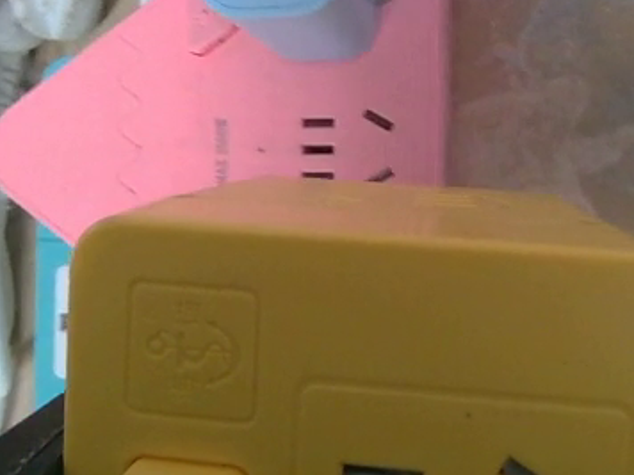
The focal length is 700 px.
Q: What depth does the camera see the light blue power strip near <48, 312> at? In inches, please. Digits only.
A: 8.2
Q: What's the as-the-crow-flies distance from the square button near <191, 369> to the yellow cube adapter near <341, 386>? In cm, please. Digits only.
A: 1.4
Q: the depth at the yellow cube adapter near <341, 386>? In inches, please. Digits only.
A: 2.5
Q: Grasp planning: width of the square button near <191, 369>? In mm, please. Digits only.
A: 12
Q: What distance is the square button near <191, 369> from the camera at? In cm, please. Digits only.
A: 6.5
